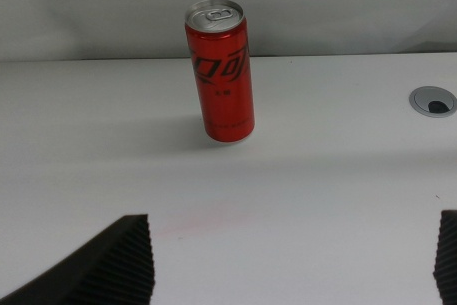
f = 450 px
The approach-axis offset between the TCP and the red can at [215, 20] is 0.316 metres.
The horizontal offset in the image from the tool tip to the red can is 0.064 metres left.
